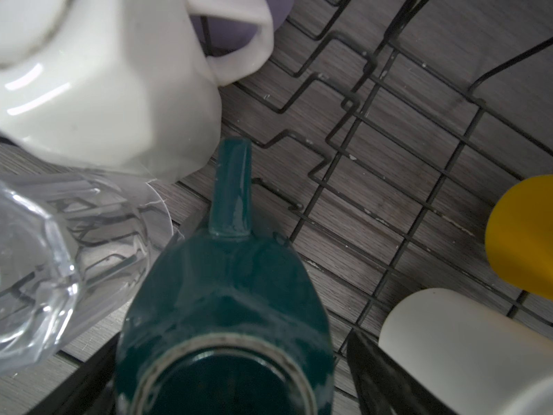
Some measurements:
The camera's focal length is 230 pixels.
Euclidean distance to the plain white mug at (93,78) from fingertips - 0.09 metres
